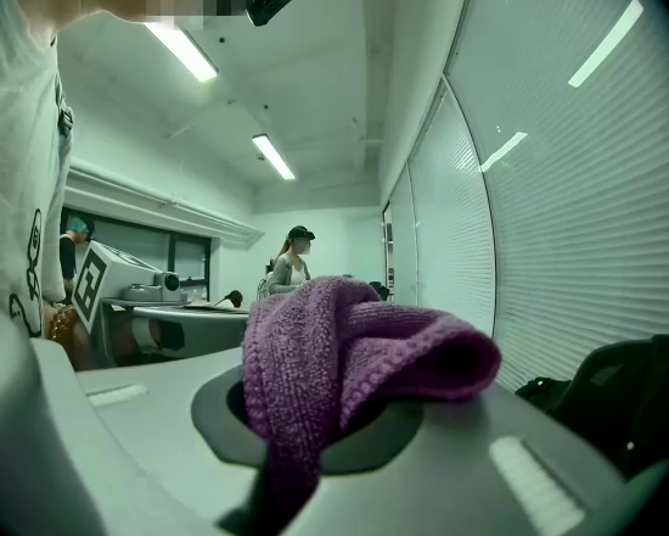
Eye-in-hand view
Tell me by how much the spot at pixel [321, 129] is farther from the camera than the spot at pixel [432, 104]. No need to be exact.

1.5 m

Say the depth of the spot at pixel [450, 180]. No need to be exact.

1.0 m

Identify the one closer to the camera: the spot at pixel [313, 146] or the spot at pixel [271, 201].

The spot at pixel [313, 146]

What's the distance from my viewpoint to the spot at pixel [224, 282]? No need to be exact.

3.4 m

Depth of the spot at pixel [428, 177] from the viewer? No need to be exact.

1.4 m

